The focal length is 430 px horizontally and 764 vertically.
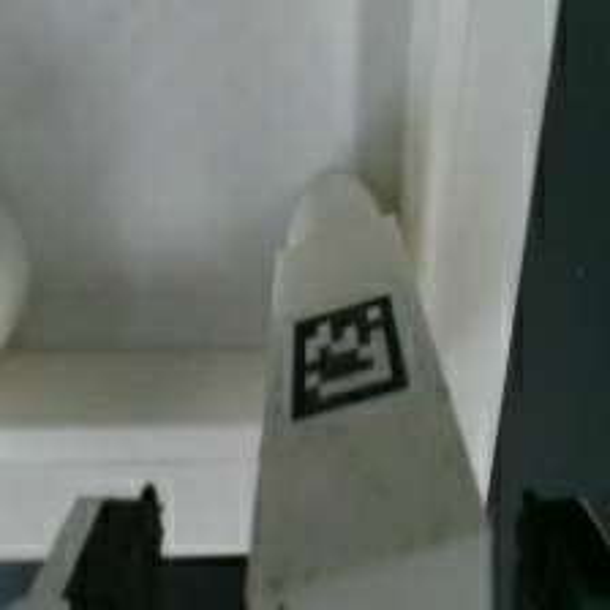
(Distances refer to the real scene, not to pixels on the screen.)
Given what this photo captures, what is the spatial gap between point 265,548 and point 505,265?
83 millimetres

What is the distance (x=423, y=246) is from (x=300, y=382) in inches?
1.88

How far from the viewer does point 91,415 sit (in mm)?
128

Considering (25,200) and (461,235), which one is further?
(25,200)

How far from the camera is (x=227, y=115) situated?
0.129 meters

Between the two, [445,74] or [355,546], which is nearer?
[355,546]

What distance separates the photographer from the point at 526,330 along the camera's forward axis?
0.153 meters

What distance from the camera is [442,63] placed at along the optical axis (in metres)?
0.102

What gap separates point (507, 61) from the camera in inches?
4.03

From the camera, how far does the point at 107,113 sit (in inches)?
5.04

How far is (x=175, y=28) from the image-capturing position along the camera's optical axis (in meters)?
0.123

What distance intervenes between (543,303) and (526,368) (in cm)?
1.5

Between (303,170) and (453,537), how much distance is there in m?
0.088

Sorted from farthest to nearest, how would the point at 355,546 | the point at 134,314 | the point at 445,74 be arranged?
the point at 134,314, the point at 445,74, the point at 355,546

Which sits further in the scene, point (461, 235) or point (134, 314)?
point (134, 314)

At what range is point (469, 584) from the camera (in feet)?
0.199

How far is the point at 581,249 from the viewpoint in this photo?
0.479 ft

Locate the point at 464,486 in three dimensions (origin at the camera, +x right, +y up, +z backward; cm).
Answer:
(2.3, -1.5, -6.4)

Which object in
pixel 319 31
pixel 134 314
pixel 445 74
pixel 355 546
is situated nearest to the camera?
pixel 355 546

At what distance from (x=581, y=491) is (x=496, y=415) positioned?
73mm

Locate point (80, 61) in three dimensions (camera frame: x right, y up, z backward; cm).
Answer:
(-6.6, 3.9, -12.4)

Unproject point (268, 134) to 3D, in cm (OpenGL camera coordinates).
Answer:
(-1.3, 2.8, -13.1)

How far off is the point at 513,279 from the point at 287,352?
6.6 centimetres
